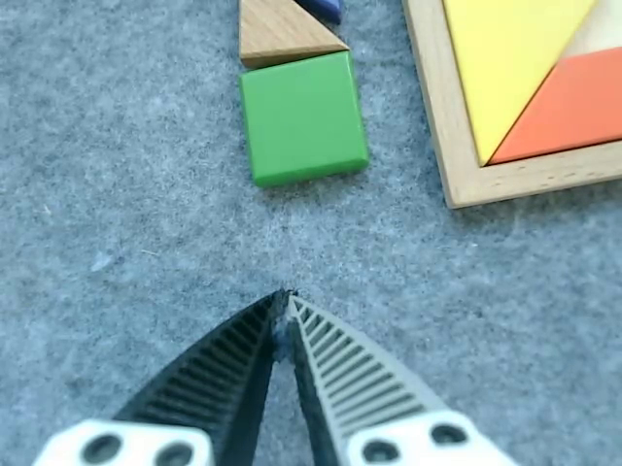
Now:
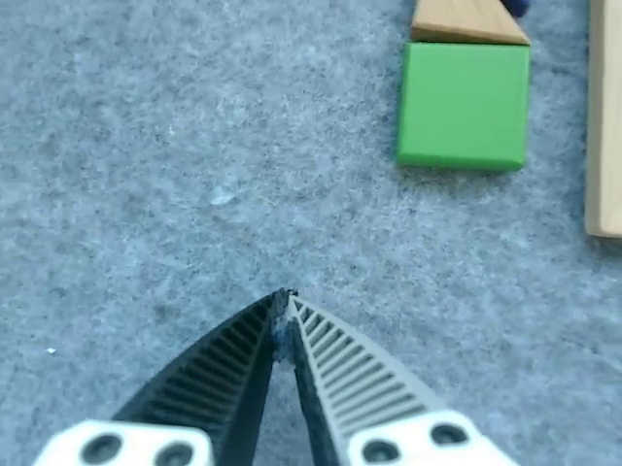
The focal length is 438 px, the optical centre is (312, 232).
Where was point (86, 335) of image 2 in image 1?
[11, 424]
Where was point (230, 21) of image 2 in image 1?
[80, 93]
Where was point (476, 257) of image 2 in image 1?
[353, 256]
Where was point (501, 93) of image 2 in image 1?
[331, 100]
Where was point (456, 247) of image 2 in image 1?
[332, 250]
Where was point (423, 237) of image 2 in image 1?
[300, 249]
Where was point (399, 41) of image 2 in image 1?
[237, 73]
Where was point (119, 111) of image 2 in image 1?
out of view
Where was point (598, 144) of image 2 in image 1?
[431, 123]
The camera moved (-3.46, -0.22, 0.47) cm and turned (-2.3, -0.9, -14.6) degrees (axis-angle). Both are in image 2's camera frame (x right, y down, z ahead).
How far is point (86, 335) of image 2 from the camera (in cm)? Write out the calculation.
Match in image 1: (11, 424)
Lens distortion: small
Corrected for the turn = (11, 424) rotated by (2.3, 0.9, 14.6) degrees = (-11, 323)
Shift in x = -11 − 86 = -97 px
Pixels from centre = -11 − 312 = -323 px
Depth = (focal length × move right − pixels from centre × move ahead) / shift = (438 × (-3.46) − (-323) × 0.47) / (-97) = (-1515.48 − (-151.81)) / (-97) = -1363.67 / (-97) = 14.1 cm
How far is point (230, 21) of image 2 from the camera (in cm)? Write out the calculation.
Match in image 1: (80, 93)
Lens distortion: small
Corrected for the turn = (80, 93) rotated by (2.3, 0.9, 14.6) degrees = (130, 21)
Shift in x = 130 − 230 = -100 px
Pixels from centre = 130 − 312 = -182 px
Depth = (focal length × move right − pixels from centre × move ahead) / shift = (438 × (-3.46) − (-182) × 0.47) / (-100) = (-1515.48 − (-85.54)) / (-100) = -1429.94 / (-100) = 14.3 cm
